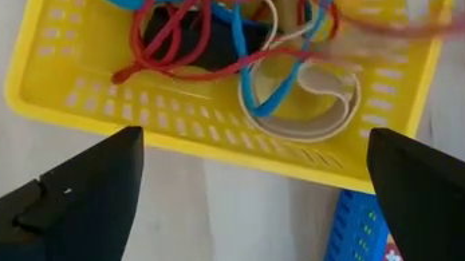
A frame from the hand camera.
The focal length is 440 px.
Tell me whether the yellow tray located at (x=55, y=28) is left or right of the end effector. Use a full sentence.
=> To line up with the yellow tray located at (x=55, y=28), the gripper must shift left.
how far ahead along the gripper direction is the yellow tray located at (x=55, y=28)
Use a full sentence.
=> Looking down the gripper's axis, the fingertips are behind the yellow tray located at (x=55, y=28) by 6.0 cm.
